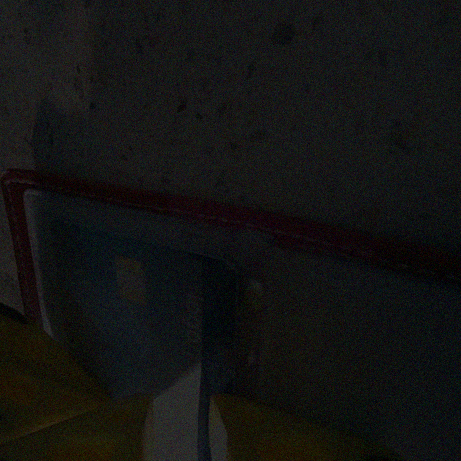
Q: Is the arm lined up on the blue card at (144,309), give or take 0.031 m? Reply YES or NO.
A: YES
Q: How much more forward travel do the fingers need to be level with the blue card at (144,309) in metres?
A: Around 0.015 m
